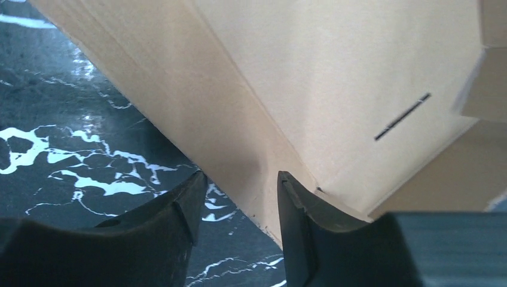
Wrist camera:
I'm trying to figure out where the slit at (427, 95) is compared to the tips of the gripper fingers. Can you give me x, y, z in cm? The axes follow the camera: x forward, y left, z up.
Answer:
6.5, -15.2, 5.9
